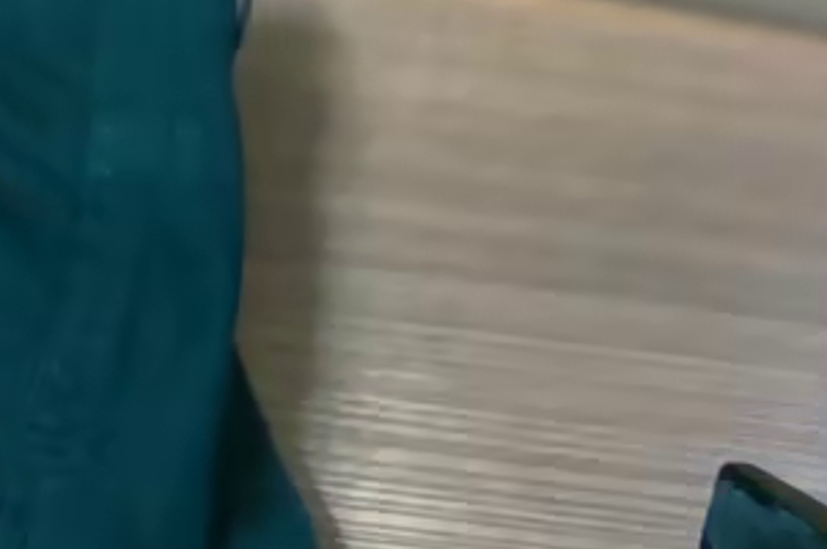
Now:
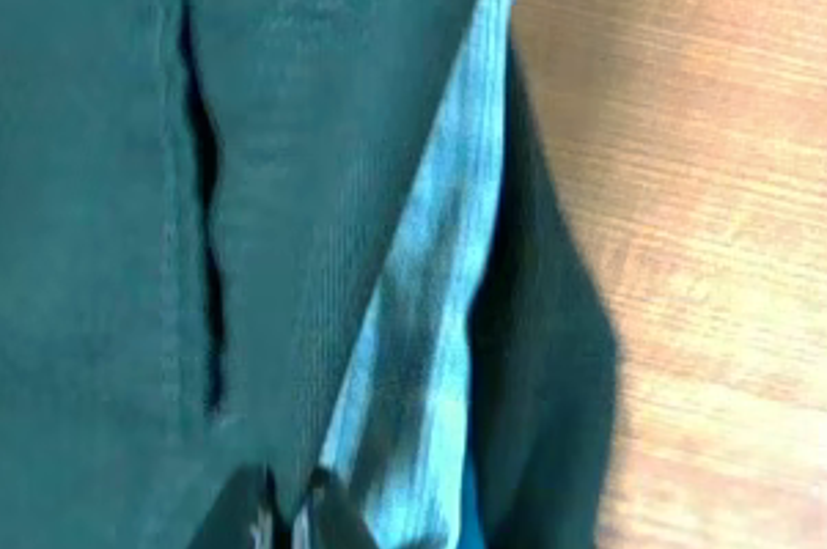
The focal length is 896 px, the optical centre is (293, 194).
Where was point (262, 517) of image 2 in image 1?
on the gripper
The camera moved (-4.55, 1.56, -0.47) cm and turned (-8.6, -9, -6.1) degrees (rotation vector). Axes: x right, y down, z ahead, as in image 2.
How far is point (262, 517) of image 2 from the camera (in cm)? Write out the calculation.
Match in image 1: it moves with the camera, so can't triangulate
Depth ≈ 8.0 cm
